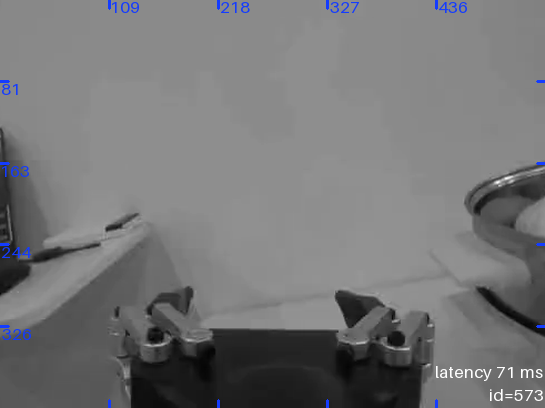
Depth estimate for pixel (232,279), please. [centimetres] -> 70.9 cm
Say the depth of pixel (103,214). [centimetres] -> 70.8 cm
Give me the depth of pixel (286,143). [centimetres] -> 66.2 cm
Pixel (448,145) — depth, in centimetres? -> 64.2 cm
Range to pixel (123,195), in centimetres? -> 69.9 cm
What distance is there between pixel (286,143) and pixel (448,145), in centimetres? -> 27.6 cm
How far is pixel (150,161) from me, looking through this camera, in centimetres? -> 68.5 cm
